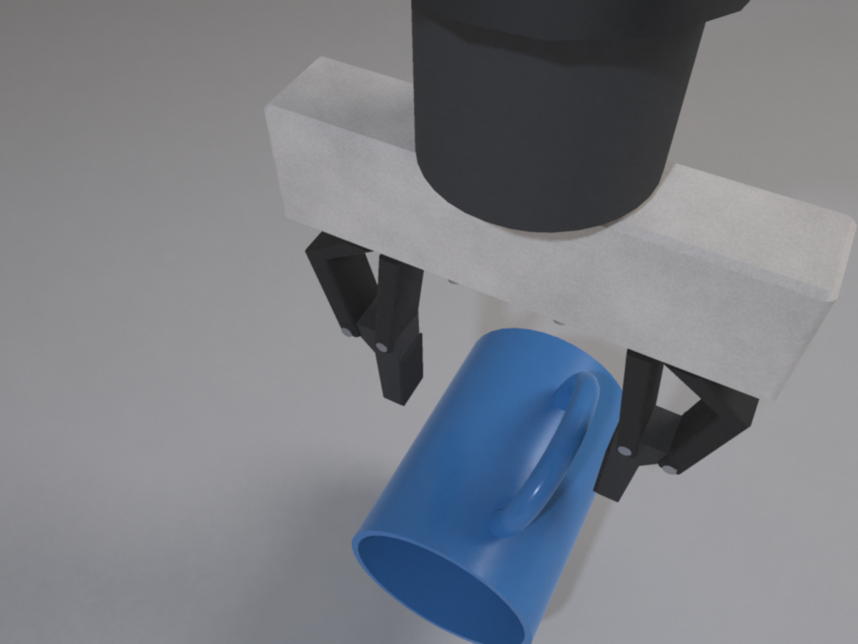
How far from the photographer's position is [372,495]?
436 mm

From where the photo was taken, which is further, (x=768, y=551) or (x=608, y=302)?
(x=768, y=551)

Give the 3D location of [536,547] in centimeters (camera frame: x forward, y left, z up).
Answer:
(29.0, -4.0, -8.4)

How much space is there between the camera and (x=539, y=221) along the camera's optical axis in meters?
0.177

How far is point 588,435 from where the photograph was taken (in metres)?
0.321

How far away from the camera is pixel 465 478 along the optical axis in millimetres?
295

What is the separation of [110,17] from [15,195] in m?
0.567

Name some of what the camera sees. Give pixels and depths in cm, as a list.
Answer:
- mug (482,476): 29.5 cm

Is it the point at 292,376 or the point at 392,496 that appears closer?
the point at 392,496

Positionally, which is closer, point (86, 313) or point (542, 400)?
point (542, 400)

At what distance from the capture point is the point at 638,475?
17.60 inches

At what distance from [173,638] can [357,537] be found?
12.7 centimetres

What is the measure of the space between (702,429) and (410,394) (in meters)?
0.122

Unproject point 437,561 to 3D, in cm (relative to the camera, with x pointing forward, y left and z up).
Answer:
(35.1, -0.4, -10.8)

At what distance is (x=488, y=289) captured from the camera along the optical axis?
22.5 cm

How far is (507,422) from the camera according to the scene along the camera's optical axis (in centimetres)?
31.0

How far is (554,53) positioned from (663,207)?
6.0cm

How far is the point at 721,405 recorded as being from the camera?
219mm
